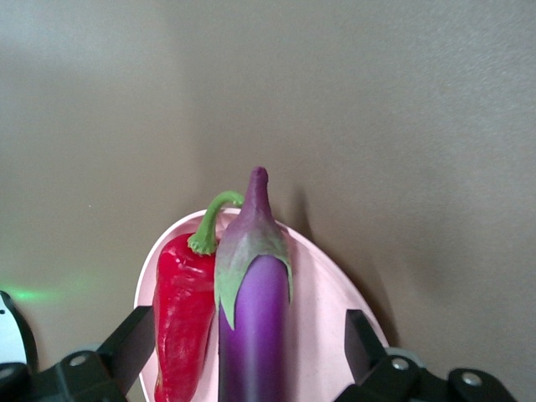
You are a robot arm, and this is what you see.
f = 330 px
[request] For alignment with the eggplant seen at (x=251, y=327), how much vertical motion in the tool frame does the gripper need (cm)? Tell me briefly.
[reply] A correction of 1 cm up.
[request] the chili pepper seen at (x=182, y=311) less than 4 cm from the end effector fingertips
Answer yes or no.
[reply] No
